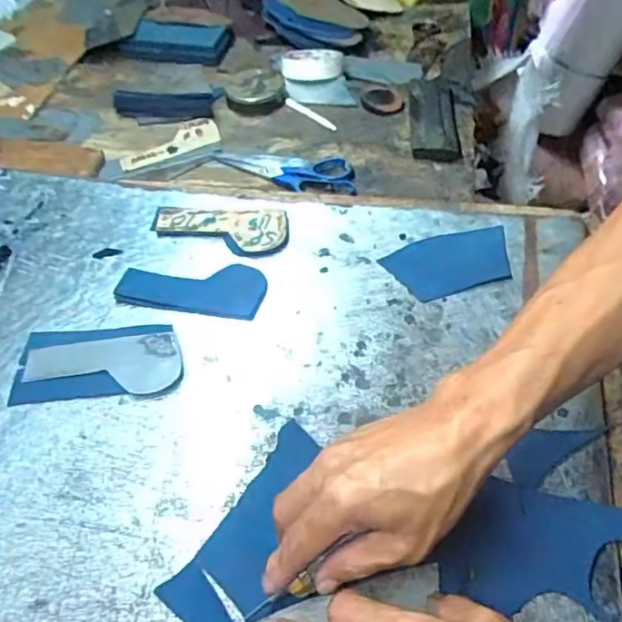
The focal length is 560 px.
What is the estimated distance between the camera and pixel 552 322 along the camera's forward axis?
0.310 meters

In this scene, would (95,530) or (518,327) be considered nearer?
(518,327)

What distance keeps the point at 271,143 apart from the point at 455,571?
1.686 ft

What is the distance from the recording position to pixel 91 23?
906mm

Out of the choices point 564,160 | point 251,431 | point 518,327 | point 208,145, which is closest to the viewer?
point 518,327

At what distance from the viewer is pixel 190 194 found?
59.5 cm

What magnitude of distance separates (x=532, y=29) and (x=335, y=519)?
2.381 m

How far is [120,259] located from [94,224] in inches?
2.40

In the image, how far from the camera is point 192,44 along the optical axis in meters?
0.822

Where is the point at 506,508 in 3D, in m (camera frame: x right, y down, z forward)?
(0.130, 0.132, 0.376)

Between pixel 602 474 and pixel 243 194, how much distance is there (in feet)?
1.368

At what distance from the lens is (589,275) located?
1.041 ft

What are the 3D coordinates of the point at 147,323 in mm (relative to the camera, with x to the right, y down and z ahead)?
(-142, 11, 489)

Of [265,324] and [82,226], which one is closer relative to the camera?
[265,324]

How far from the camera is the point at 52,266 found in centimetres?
54.3

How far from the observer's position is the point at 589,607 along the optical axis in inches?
13.30

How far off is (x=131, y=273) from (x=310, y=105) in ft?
1.155

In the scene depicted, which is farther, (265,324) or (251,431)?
(265,324)

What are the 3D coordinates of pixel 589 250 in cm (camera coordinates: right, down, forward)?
(16.2, -3.5, 32.7)

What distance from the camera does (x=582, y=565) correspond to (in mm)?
351

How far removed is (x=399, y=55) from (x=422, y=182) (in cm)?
32.2

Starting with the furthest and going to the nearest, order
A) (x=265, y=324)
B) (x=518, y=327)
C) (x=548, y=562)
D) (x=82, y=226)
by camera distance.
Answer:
(x=82, y=226) → (x=265, y=324) → (x=548, y=562) → (x=518, y=327)

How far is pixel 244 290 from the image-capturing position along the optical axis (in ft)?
1.655
